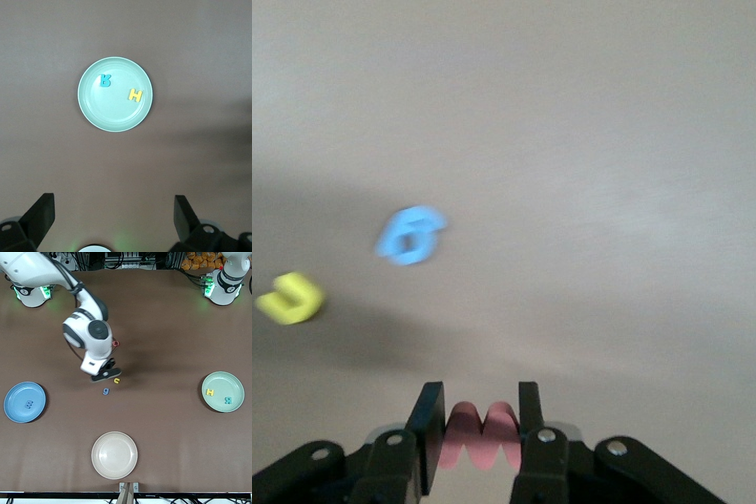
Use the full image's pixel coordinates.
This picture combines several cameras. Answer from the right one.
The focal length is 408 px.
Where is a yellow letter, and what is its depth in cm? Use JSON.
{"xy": [291, 297], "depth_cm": 22.4}
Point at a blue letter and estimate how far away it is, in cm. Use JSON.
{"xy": [412, 233], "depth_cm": 22.8}
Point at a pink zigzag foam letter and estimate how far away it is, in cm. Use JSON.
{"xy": [481, 437], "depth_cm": 14.7}
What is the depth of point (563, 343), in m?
0.25
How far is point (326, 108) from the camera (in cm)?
21.8
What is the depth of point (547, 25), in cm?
22.8
